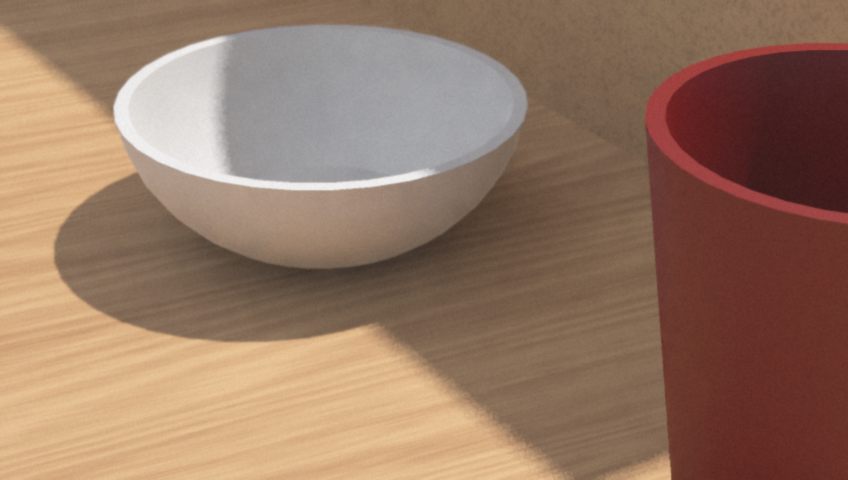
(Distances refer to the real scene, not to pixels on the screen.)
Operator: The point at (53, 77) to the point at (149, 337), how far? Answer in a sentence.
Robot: The distance separating the point at (53, 77) and the point at (149, 337) is roughly 0.143 meters.
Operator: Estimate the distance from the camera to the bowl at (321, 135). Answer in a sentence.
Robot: The range from the camera to the bowl at (321, 135) is 0.433 meters.
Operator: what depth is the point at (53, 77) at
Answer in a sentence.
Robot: The depth of the point at (53, 77) is 0.487 meters.
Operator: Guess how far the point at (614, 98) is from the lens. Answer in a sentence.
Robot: Relative to the camera, the point at (614, 98) sits at a depth of 0.444 meters.
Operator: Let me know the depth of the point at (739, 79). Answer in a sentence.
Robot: The point at (739, 79) sits 0.292 meters from the camera.
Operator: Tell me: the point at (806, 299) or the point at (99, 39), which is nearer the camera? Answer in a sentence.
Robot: Measured from the camera, the closer of the point at (806, 299) and the point at (99, 39) is the point at (806, 299).
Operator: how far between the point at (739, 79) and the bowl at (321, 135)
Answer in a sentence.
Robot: Measured point to point, the point at (739, 79) and the bowl at (321, 135) are 0.159 meters apart.
